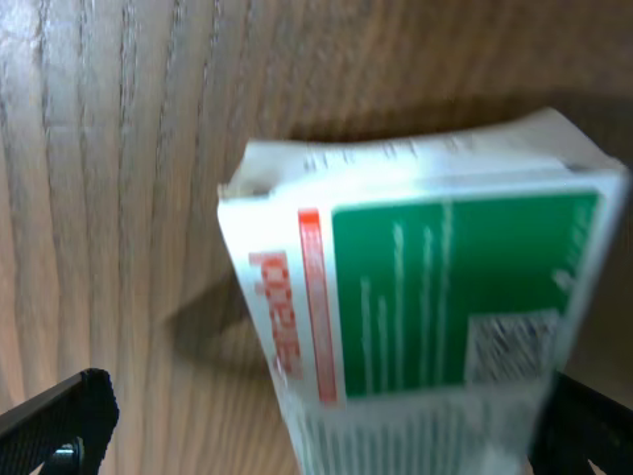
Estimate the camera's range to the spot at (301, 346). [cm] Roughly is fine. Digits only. 6
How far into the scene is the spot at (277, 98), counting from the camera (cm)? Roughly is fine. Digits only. 8
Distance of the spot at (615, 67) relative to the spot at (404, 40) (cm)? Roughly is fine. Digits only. 4
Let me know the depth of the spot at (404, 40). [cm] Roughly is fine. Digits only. 7
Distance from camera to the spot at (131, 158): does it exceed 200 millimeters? Nope.
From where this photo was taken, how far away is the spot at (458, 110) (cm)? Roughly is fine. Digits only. 8
